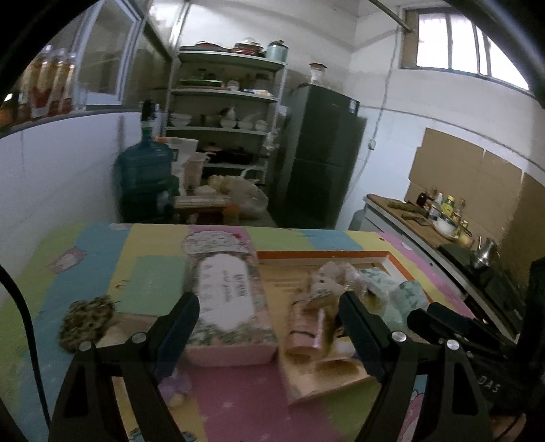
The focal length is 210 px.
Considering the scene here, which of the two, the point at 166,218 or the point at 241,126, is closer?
the point at 166,218

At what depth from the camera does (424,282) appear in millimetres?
376

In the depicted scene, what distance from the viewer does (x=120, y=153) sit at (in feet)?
2.31

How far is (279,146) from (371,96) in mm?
1145

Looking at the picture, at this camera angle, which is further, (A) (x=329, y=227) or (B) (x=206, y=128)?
(A) (x=329, y=227)

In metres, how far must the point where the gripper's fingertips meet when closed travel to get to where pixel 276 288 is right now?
0.18

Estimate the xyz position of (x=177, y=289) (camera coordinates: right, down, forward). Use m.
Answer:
(-0.092, 0.052, 0.188)

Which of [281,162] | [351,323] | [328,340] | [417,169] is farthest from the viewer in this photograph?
[281,162]

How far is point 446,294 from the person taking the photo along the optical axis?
34.8cm

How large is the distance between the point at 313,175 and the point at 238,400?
76.42 inches

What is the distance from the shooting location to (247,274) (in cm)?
24.0

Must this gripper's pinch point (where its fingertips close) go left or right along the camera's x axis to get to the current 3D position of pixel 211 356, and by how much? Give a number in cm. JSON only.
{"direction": "left", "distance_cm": 5.5}

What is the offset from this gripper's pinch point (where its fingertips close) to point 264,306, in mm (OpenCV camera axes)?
(-6, 38, 80)

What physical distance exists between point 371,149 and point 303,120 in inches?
28.68

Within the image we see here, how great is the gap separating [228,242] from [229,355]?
0.806 ft

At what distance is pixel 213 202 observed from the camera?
0.94 metres

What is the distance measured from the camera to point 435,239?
806 mm

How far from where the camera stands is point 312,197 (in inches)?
79.86

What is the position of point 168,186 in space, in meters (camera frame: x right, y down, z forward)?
(-0.479, -0.238, 0.873)

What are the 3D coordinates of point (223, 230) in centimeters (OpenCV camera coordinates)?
(-9.8, -1.5, 42.7)

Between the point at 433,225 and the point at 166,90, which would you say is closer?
the point at 433,225

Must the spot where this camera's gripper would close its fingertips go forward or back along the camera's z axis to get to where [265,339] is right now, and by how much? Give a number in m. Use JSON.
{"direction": "forward", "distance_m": 0.043}

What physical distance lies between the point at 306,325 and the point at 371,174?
1.96m

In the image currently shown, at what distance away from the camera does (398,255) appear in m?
0.46

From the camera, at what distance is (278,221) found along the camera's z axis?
6.876 feet

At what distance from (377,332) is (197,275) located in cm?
19.7

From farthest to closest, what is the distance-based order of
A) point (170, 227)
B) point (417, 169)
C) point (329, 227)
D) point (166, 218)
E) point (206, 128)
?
point (329, 227) → point (206, 128) → point (417, 169) → point (166, 218) → point (170, 227)
